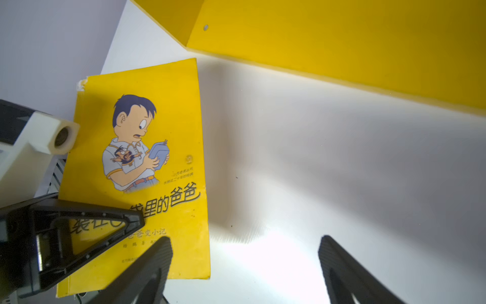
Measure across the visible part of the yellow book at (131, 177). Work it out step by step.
Actual size ≈ 15.8 cm
Opposite edges: (61, 182), (204, 172)
Apparent size = sqrt((204 - 61)^2 + (182 - 172)^2) = 143 px
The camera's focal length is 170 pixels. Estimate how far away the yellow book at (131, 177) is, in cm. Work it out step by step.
Depth = focal length * actual size / apparent size = 170 * 15.8 / 143 = 18.8 cm
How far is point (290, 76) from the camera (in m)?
0.207
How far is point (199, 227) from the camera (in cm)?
16.2
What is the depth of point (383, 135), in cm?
15.8
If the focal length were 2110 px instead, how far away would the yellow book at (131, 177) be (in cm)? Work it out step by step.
Depth = focal length * actual size / apparent size = 2110 * 15.8 / 143 = 233.1 cm
